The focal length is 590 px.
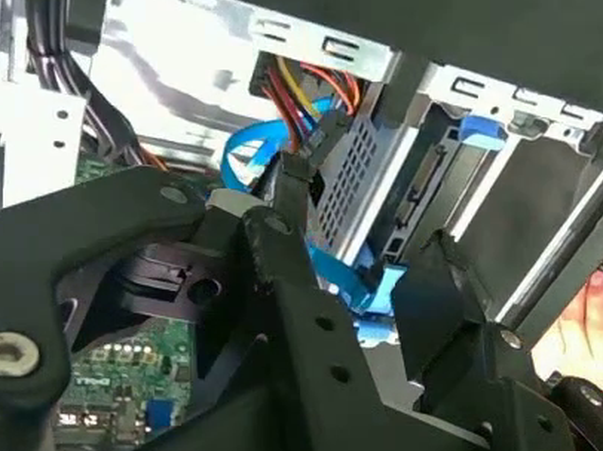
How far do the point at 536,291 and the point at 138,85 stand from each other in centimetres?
24.5

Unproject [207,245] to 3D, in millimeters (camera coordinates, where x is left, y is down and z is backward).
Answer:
(17, 4, -106)

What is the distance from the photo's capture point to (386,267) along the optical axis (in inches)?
10.02

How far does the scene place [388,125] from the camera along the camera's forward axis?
0.20 m

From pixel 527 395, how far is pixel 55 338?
73 mm

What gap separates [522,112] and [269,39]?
10.3 centimetres

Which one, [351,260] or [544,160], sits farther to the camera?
[544,160]

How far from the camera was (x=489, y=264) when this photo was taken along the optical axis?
1.046ft

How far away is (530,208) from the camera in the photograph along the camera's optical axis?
0.953ft

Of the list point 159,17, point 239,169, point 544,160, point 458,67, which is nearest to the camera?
point 159,17

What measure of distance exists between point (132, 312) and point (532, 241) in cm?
23.5

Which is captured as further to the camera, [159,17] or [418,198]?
[418,198]

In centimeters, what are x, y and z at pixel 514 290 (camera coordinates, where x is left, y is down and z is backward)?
(-9.8, 3.0, -26.6)

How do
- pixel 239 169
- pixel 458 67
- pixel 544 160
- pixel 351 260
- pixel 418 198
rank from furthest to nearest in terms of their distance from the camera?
pixel 239 169
pixel 544 160
pixel 351 260
pixel 418 198
pixel 458 67

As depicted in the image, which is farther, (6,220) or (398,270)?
(398,270)

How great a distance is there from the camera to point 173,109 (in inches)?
14.19

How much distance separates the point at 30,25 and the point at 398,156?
134 mm

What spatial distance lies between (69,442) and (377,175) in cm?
37.6

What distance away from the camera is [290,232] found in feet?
0.37

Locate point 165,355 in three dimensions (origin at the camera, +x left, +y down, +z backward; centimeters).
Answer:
(10.7, 10.3, -46.3)

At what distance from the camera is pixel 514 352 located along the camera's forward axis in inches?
4.58

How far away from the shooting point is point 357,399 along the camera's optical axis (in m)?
0.07

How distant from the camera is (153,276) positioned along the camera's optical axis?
0.332 ft
